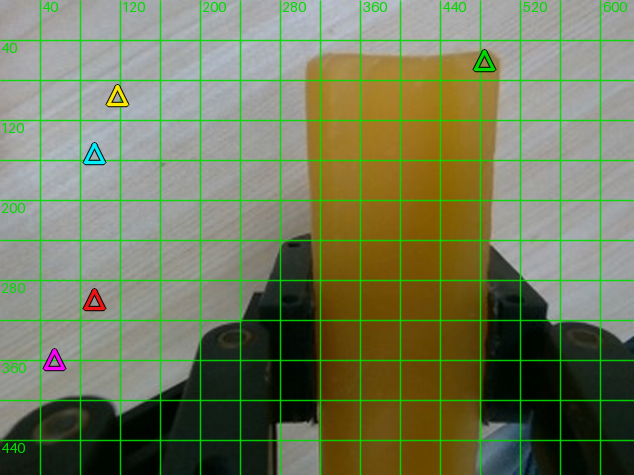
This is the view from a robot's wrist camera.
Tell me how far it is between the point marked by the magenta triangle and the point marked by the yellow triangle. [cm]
11.0
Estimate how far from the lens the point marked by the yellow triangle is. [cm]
17.3
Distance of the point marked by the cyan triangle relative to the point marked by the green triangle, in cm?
15.7
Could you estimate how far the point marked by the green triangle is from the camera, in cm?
6.8
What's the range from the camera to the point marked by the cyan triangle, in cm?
17.5
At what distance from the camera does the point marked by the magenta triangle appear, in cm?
18.3
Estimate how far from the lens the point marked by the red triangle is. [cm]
18.1
